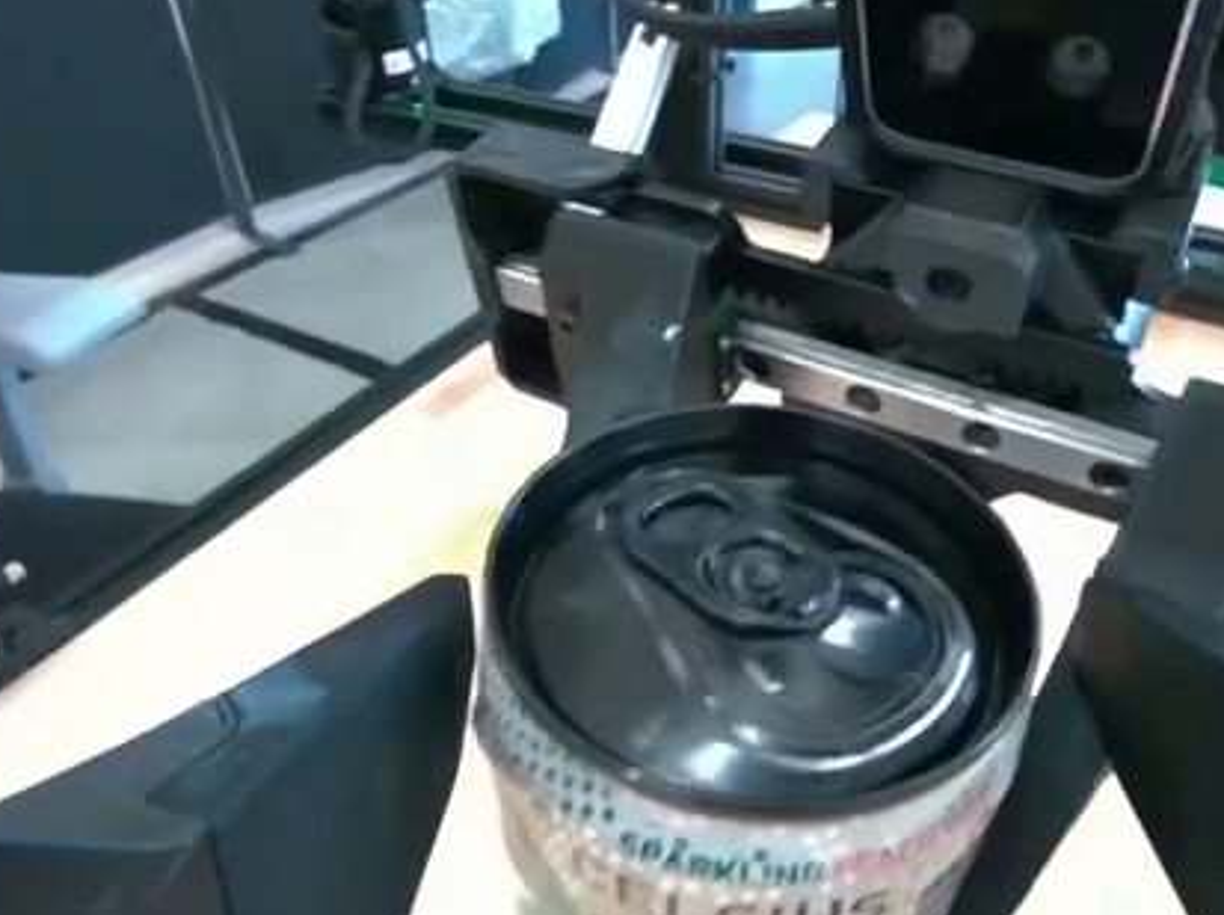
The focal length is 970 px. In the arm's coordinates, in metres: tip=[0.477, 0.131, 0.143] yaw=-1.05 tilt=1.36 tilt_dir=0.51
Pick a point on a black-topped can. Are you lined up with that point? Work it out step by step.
Black-topped can: pixel (763, 593)
Where the gripper would land if lowered vertically: (802, 637)
Error right in the image ≈ -0.005 m
Error up in the image ≈ -0.006 m (measured parallel to the ground, though from here the point appears above the landing spot)
Image right, in the arm's axes = (cos(yaw), sin(yaw)) = (cos(-1.05), sin(-1.05)) = (0.498, -0.867)
Image up, in the arm's axes = (-sin(yaw), cos(yaw)) = (0.867, 0.498)
Move = error right × image right + error up × image up = -0.005 × (0.498, -0.867) + (-0.006) × (0.867, 0.498) = (-0.008, 0.001) m
New position = tip + move = (0.477, 0.131) + (-0.008, 0.001) = (0.469, 0.132) m
Length of the move = √((-0.008)² + 0.001²) = 0.008 m
Lined up (within 0.02 m)? 0.008 < 0.02, so yes
